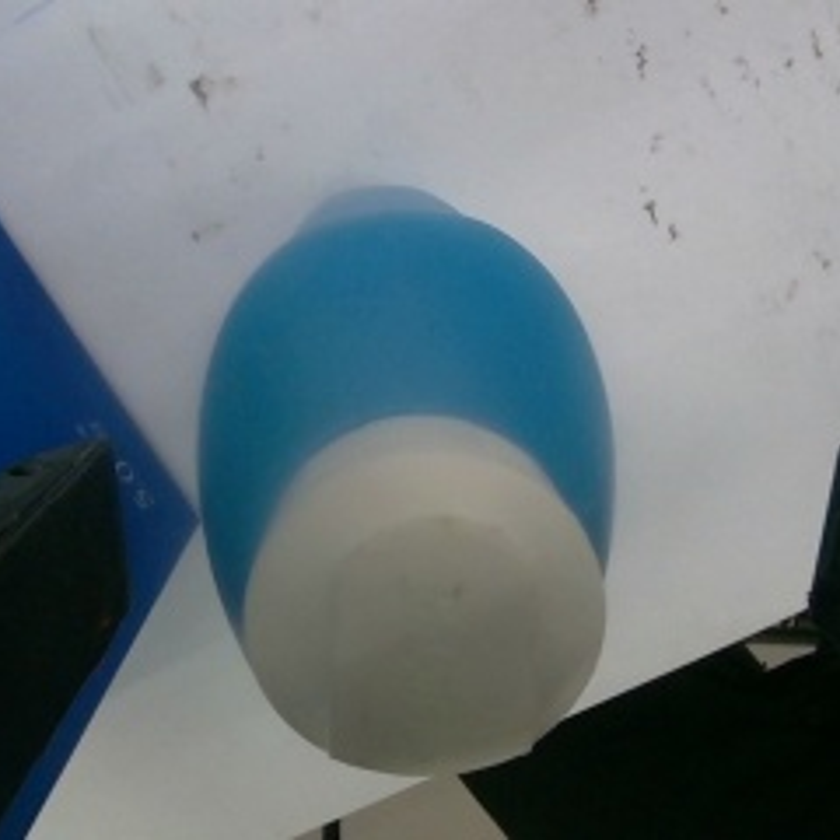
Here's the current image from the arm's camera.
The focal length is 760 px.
Compute the depth of the white cap at (425, 603) in camera coordinates. I need it in centimeters. Round it. Number only.
Answer:
6
Please work out how wide the white cap at (425, 603) is. I need it in centimeters. Round it. Number only.
Answer:
3
